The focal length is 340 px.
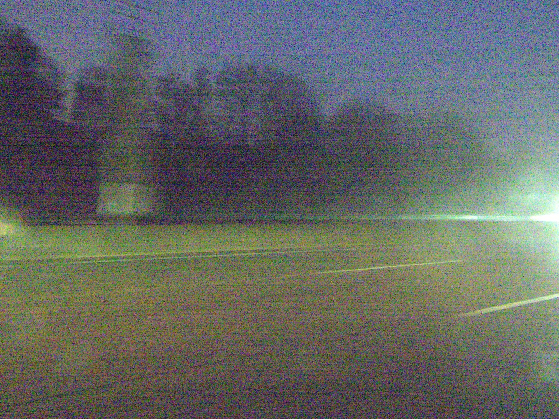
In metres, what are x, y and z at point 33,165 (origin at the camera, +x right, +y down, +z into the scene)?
(-25.65, -4.43, 36.06)

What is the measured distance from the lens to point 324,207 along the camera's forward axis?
48024 mm

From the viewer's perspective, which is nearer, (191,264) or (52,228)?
(191,264)

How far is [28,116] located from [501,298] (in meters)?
56.1

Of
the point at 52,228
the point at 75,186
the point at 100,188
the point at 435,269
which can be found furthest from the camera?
the point at 75,186

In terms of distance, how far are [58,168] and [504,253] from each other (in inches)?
1608

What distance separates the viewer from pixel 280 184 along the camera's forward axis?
49.7 meters

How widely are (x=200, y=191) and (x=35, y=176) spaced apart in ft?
54.5

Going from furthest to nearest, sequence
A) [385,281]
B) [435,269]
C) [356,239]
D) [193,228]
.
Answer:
[356,239], [193,228], [435,269], [385,281]

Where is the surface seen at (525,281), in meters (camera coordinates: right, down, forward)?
(5.42, 1.53, 7.52)

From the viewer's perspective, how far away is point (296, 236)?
560 inches

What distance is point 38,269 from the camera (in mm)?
7821

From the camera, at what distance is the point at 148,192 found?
12.2m

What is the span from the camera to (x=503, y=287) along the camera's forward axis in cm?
689

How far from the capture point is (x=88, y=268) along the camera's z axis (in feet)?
27.2

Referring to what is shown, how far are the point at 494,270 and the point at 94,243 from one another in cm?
1148

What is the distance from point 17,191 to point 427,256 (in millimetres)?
37085

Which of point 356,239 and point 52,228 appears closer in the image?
point 52,228

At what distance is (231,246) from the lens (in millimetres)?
12664

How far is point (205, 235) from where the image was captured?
12397 mm

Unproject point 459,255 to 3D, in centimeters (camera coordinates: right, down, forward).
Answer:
(610, 150, 1156)

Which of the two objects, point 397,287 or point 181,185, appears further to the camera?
point 181,185

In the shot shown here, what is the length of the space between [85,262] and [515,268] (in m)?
11.4
